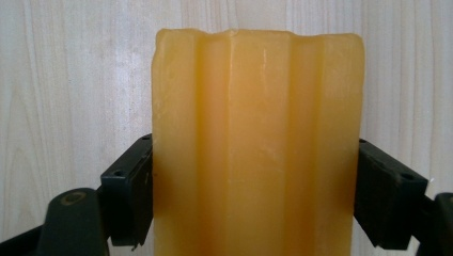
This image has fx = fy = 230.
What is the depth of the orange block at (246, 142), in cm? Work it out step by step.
Physical size ≈ 6.8 cm
Edge pixels: (153, 142), (357, 142)
Apparent size = 357 - 153 = 204 px
Distance = focal length × physical size / apparent size = 230 × 6.8 / 204 = 7.7 cm
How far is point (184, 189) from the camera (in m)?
0.077
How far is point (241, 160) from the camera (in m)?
0.074
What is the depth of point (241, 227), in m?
0.075
